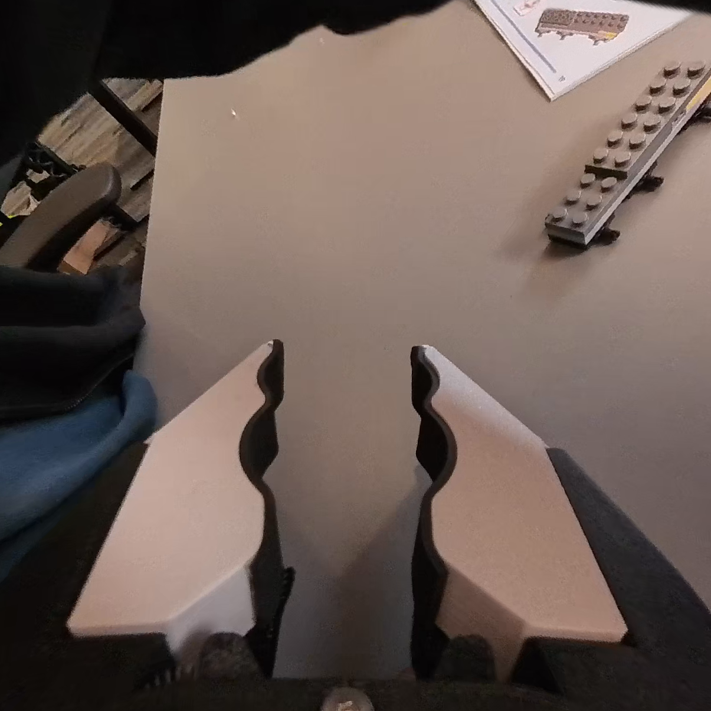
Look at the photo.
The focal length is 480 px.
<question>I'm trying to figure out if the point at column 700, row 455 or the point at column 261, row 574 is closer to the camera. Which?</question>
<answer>the point at column 261, row 574</answer>
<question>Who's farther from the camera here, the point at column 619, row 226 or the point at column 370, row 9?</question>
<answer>the point at column 619, row 226</answer>
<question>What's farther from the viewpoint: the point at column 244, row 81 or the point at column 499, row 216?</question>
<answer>the point at column 244, row 81</answer>
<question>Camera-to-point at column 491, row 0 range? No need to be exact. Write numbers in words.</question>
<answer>twenty-nine centimetres</answer>
